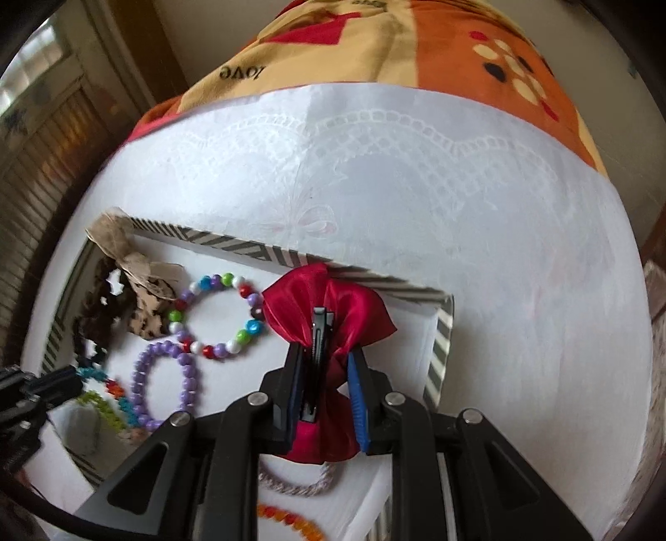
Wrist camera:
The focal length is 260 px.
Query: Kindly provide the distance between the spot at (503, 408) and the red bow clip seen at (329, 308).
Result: 13.3 cm
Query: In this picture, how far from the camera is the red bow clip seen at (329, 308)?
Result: 12.5 cm
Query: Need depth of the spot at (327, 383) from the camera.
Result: 11.0 cm
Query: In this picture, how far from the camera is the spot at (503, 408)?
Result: 12.0 cm
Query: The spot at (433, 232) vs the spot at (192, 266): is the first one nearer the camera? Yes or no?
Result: yes
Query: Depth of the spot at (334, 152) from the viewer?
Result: 16.4 cm
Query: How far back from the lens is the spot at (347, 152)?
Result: 16.2 cm
